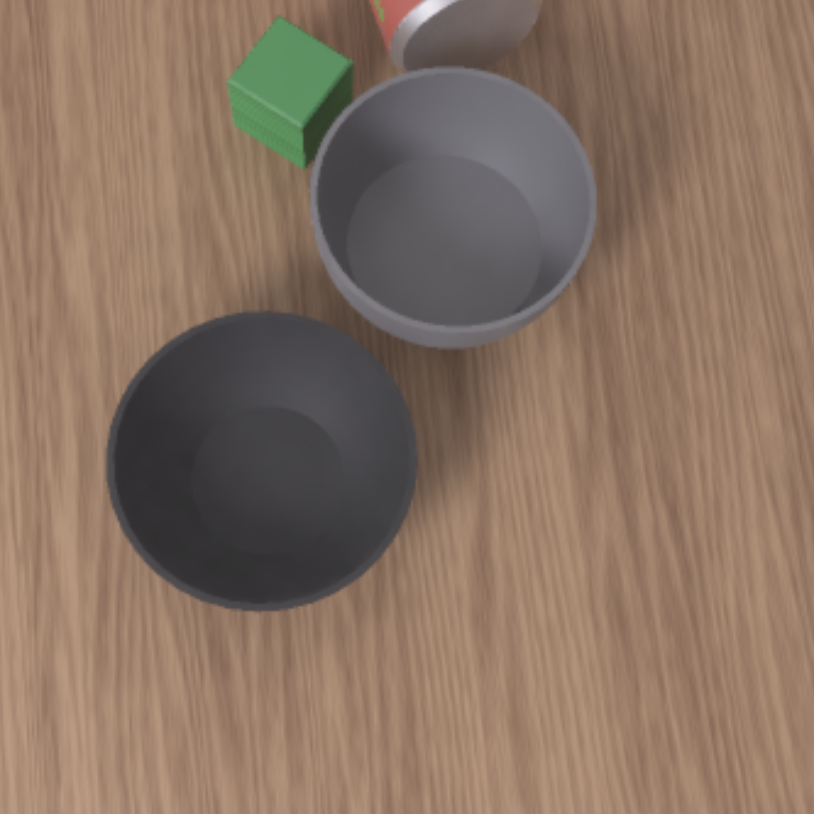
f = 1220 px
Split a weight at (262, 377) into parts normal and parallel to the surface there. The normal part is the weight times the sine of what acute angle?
about 44 deg
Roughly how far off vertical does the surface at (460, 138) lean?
about 26 deg
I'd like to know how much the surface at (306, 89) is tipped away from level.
about 1 deg
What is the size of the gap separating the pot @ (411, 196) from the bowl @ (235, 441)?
about 0.012 metres
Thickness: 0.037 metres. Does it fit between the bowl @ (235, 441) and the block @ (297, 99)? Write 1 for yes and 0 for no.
1
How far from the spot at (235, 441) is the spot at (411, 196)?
about 0.130 metres
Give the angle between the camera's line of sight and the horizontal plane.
about 73 deg
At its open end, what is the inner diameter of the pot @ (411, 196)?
about 0.106 metres
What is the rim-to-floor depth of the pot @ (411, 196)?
about 0.044 metres
